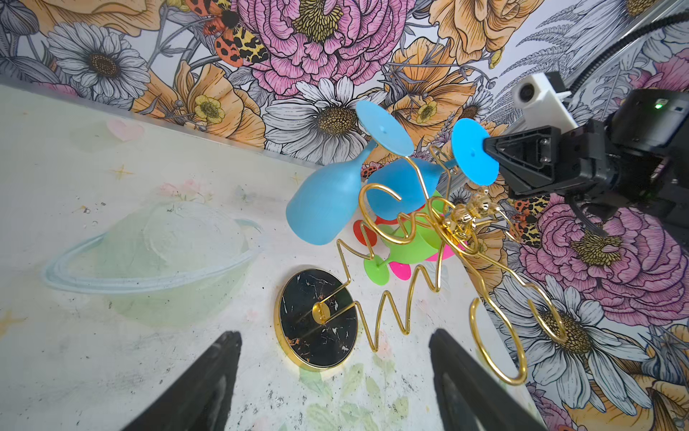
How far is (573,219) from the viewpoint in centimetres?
65.9

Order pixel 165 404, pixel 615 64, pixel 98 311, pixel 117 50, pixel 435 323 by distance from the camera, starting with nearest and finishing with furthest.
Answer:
pixel 165 404 → pixel 98 311 → pixel 117 50 → pixel 435 323 → pixel 615 64

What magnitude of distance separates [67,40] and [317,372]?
630 millimetres

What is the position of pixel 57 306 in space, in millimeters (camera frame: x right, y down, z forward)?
(-314, 105, 273)

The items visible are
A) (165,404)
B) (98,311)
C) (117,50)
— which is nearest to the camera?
(165,404)

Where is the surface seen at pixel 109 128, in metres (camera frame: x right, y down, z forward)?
(-0.395, -0.129, 0.422)

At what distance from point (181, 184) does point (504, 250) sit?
911mm

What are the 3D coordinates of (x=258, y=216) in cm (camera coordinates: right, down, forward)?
(-15.4, 1.6, 48.5)

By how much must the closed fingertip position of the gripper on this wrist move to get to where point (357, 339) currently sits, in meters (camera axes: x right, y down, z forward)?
(0.041, 0.177, 0.355)

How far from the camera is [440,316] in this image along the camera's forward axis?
60.5cm

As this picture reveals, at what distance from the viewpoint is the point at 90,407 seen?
247 millimetres

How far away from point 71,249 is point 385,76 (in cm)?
61.1

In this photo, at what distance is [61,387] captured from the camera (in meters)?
0.24

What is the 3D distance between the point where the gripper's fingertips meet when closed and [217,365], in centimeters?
4.1

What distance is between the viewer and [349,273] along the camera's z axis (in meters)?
0.53

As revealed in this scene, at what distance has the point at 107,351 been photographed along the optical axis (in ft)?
0.90

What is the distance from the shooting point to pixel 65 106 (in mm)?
402

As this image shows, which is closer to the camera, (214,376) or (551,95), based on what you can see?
(214,376)

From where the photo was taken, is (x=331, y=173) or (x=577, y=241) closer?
(x=331, y=173)

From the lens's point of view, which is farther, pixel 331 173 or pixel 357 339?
pixel 357 339

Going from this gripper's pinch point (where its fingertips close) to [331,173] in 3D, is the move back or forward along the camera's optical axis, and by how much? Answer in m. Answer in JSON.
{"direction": "forward", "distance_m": 0.195}

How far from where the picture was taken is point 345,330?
1.385 ft

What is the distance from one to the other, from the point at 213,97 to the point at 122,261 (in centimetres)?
33.3

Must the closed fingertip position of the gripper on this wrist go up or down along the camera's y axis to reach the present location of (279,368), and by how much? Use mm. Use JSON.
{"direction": "down", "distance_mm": 170}

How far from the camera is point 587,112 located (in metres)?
0.66

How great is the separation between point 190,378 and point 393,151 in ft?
0.69

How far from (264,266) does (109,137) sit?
33.3cm
